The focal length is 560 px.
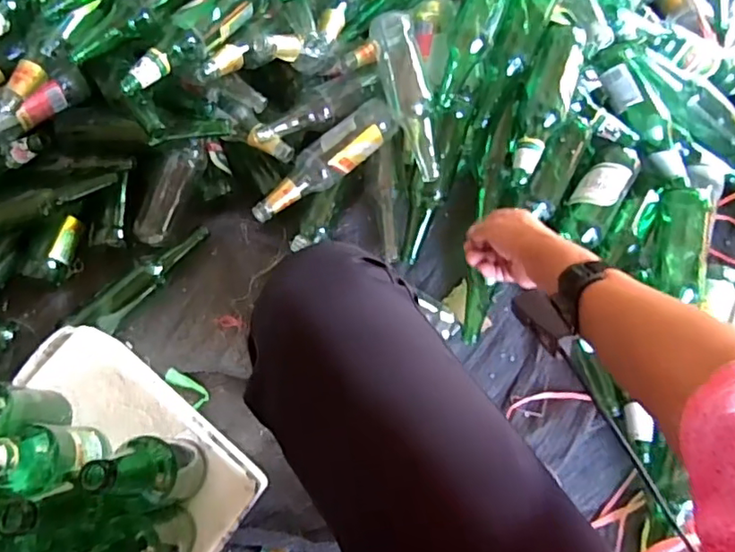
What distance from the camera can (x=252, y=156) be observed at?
2.984 ft

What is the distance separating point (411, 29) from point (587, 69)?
29.5 cm

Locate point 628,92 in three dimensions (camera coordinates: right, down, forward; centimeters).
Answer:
(41.2, -29.6, 91.0)

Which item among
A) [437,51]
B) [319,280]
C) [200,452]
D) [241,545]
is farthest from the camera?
[437,51]

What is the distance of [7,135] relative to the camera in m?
0.739

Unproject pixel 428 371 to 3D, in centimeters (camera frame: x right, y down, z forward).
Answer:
(4.0, 6.3, 40.4)

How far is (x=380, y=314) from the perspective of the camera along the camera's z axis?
39.6cm

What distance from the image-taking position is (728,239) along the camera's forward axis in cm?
98.1

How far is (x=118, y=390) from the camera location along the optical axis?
0.713 m

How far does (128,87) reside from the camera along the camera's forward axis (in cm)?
67.1

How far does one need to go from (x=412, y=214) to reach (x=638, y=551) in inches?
21.31

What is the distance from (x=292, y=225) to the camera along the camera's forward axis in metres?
0.913

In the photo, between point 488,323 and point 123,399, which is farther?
point 488,323

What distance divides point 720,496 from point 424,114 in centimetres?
60.3

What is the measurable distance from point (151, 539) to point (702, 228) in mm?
814

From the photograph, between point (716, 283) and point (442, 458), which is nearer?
point (442, 458)

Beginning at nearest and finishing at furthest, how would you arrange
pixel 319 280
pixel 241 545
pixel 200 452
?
pixel 319 280
pixel 200 452
pixel 241 545

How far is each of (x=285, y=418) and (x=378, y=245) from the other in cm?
53.4

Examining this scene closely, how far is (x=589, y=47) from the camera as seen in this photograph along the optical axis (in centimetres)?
89.3

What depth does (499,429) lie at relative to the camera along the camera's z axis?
411mm

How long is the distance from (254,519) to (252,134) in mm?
546

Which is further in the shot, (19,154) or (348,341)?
(19,154)

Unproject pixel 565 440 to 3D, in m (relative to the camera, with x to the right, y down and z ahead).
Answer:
(0.273, 0.225, 0.853)
